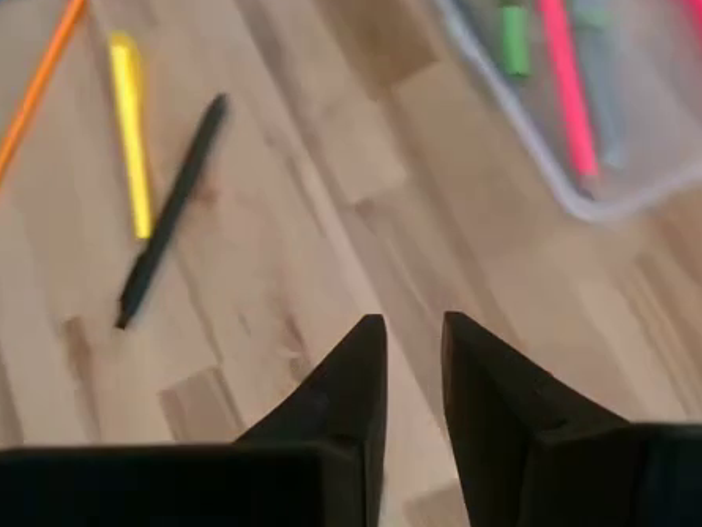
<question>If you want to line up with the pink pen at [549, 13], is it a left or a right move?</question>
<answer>Hmm, right.</answer>
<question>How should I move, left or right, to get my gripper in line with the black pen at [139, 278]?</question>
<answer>Left, I think.</answer>
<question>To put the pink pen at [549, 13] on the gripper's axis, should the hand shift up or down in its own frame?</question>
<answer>In the end effector's frame, pointing straight at the pink pen at [549, 13] requires the gripper to move up.</answer>
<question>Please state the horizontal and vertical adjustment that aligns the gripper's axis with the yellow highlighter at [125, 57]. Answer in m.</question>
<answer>Shift 0.155m left and 0.055m up.</answer>
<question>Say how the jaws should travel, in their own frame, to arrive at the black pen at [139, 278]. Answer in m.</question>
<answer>The gripper should go 0.135m left, 0.061m down and 0.164m forward.</answer>
